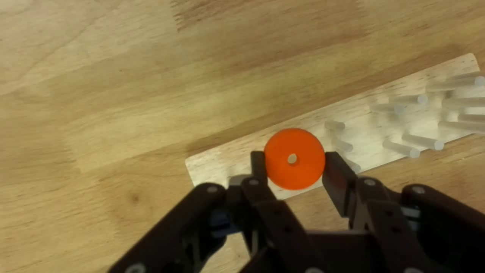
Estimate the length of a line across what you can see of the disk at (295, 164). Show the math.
True size ≈ 3.6 cm
Edge pixels: (291, 128), (299, 190)
Size in the image = sqrt((299 - 291)^2 + (190 - 128)^2) = 63 px
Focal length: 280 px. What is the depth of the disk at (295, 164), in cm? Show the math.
Depth = focal length * true size / size in the image = 280 * 3.6 / 63 = 16.0 cm
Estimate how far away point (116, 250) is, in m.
0.22
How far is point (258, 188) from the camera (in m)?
0.12
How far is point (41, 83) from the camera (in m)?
0.21
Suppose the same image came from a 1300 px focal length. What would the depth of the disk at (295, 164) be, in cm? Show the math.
Depth = focal length * true size / size in the image = 1300 * 3.6 / 63 = 74.3 cm
